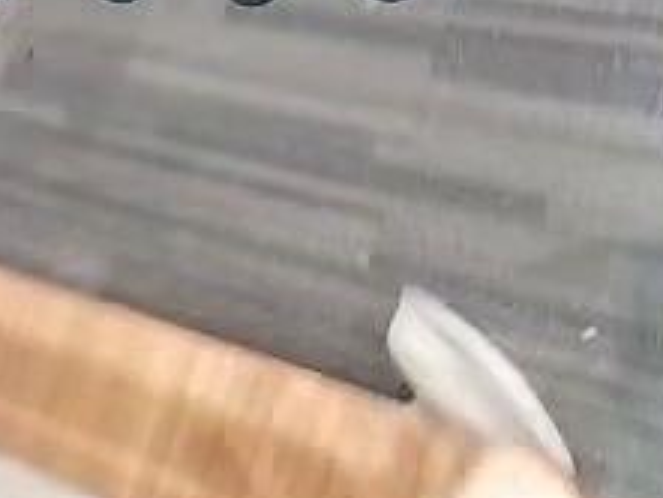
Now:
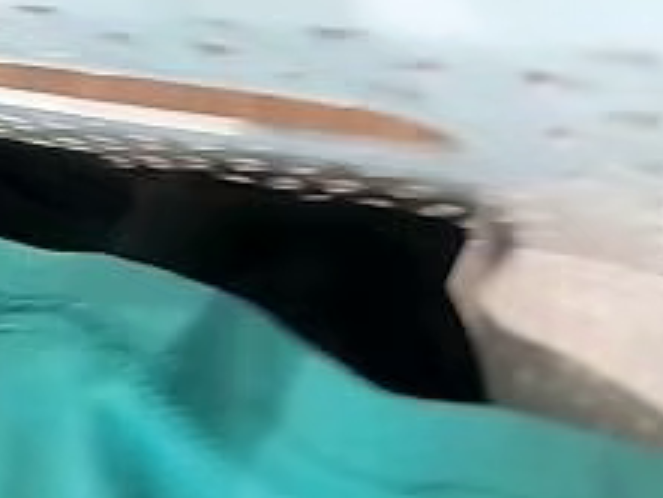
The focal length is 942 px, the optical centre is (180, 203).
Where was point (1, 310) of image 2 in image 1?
out of view
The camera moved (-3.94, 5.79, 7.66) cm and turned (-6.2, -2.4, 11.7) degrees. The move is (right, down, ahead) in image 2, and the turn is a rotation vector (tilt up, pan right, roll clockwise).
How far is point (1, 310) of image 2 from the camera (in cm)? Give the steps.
Match in image 1: out of view, so can't triangulate
Estimated depth ≈ 16.2 cm
